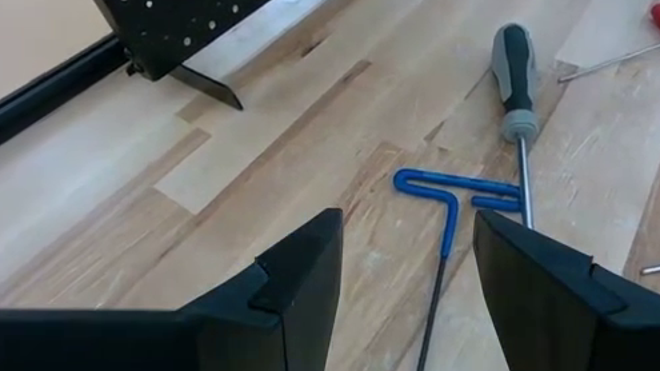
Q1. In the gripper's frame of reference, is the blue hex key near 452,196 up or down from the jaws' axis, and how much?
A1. down by 5.9 centimetres

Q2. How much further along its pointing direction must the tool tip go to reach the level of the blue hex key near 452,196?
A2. 14.6 centimetres

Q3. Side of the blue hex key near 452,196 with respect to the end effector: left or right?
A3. right

